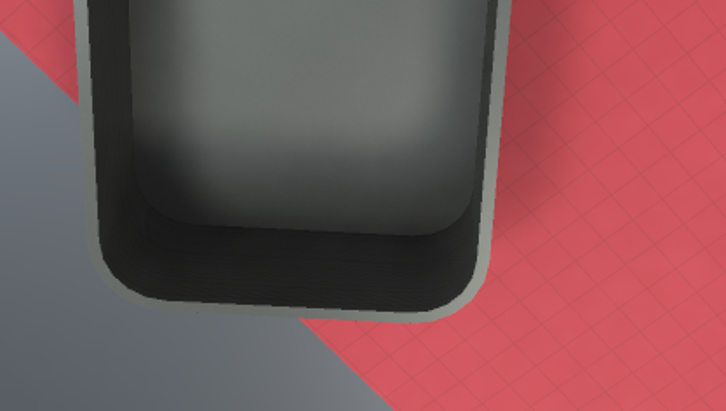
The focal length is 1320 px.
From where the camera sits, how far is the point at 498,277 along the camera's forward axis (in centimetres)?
36.6

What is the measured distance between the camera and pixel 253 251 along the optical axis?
34.7 cm

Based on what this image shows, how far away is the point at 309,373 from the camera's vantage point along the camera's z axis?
0.384 metres

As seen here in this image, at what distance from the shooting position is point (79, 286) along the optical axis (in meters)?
0.374

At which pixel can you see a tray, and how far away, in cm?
[291,67], 33.7 cm

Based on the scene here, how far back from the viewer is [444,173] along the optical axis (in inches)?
13.72

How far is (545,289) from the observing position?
1.203 feet
